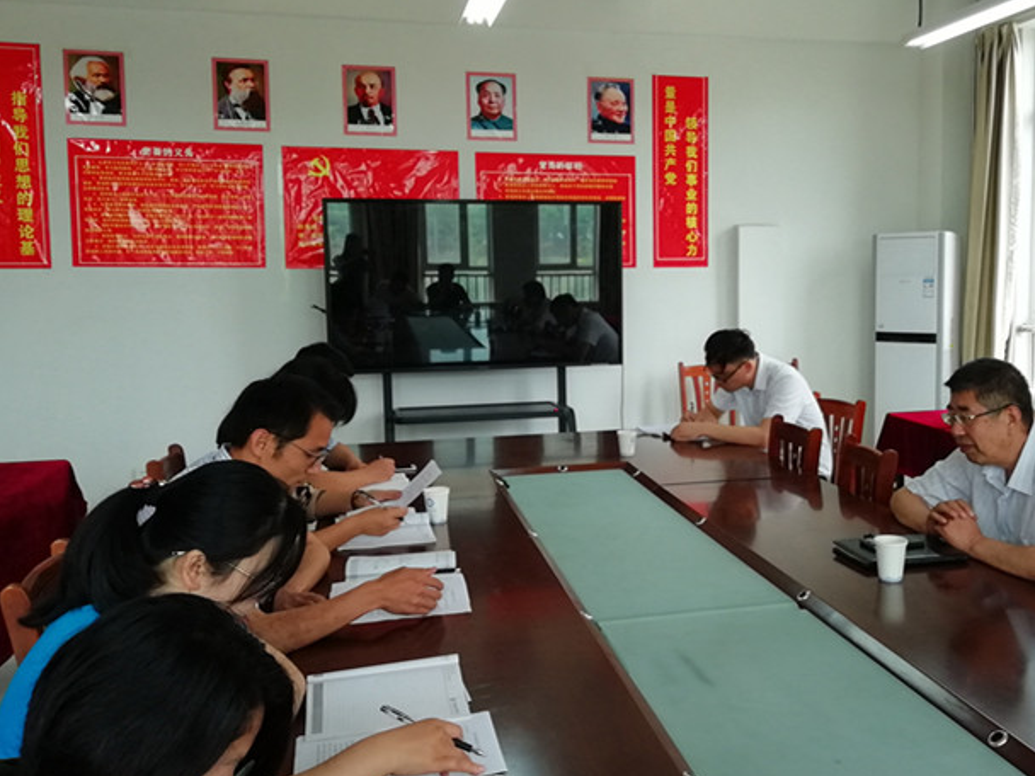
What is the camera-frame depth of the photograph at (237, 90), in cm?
544.3
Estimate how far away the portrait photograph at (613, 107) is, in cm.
597.5
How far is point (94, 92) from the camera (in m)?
5.41
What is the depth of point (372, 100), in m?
5.61
